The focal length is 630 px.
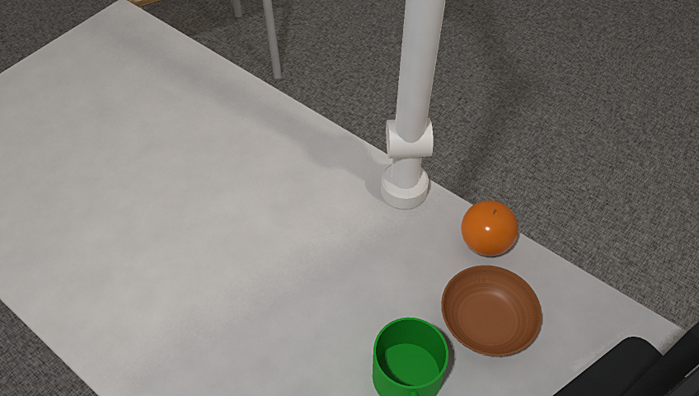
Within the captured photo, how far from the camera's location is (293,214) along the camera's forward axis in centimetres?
98.0

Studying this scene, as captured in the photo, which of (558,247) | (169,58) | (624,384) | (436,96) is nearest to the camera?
(624,384)

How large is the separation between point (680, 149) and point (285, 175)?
4.912 ft

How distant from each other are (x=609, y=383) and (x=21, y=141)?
0.992m

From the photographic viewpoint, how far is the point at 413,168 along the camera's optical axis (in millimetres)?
926

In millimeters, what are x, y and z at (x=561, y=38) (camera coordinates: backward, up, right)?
(-2302, 583, 775)

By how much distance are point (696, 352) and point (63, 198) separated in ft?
2.932

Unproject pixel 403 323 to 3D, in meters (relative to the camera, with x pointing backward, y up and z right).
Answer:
(-0.797, -0.159, 0.068)

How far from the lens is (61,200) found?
1001mm

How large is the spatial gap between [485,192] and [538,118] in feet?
1.213

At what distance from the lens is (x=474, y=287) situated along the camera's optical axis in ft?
2.915

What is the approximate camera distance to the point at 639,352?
0.830 metres

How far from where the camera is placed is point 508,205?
1866 millimetres

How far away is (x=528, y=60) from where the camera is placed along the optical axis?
2.234 metres

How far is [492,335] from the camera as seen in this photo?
85.3 cm

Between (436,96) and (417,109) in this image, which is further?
(436,96)
